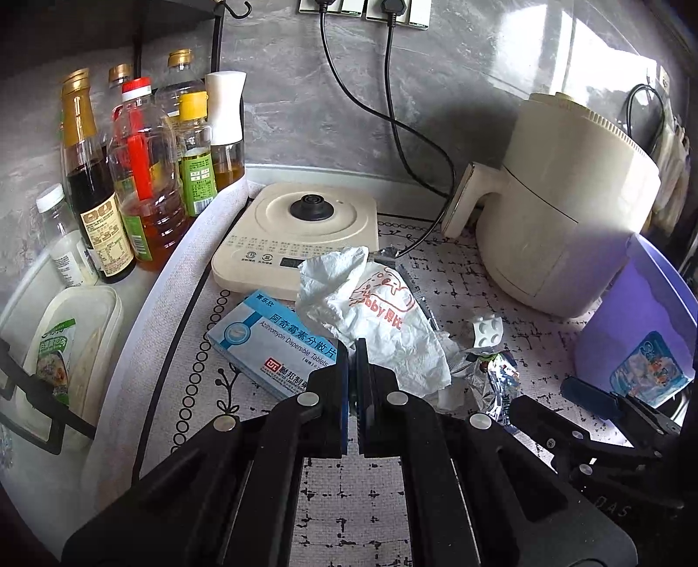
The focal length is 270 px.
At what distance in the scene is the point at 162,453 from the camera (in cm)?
12.8

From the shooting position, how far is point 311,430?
0.071 meters

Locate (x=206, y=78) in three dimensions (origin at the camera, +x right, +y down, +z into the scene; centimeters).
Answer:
(-18.1, -25.6, 23.4)

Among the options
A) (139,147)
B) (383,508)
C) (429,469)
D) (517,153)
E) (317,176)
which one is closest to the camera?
(429,469)

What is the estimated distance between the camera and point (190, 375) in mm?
183

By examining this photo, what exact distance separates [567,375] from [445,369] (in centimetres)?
23.5

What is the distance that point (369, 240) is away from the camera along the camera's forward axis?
304 millimetres

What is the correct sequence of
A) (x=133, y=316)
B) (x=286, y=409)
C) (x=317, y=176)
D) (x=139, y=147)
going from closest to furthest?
1. (x=286, y=409)
2. (x=139, y=147)
3. (x=133, y=316)
4. (x=317, y=176)

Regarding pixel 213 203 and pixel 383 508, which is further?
pixel 213 203

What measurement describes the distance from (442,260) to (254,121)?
0.344 metres

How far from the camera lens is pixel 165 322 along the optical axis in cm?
20.6

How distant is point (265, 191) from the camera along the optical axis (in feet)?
1.205

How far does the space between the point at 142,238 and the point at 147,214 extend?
0.029 meters

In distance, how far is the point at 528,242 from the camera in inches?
9.99

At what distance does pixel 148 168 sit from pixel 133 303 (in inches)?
5.60

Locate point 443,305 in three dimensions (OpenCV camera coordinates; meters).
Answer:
(0.105, 0.029, 0.282)

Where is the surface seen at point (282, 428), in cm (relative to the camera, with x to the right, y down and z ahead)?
(-1.9, 4.2, 6.5)

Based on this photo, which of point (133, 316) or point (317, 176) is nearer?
point (133, 316)

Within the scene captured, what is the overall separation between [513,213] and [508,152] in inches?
4.04

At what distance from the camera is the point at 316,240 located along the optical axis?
291 mm

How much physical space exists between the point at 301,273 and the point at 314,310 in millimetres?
27

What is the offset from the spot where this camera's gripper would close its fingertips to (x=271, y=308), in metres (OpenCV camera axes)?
(-0.065, -0.010, 0.090)

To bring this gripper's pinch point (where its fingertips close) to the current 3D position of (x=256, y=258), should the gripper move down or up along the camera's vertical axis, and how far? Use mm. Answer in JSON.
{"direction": "up", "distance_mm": 55}

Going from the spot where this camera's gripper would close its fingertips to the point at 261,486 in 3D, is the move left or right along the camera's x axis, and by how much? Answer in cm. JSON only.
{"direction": "left", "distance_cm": 1.9}

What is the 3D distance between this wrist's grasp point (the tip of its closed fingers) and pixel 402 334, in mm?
29

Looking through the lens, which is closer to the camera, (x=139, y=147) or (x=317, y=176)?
(x=139, y=147)

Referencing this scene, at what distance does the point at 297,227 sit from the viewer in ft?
1.007
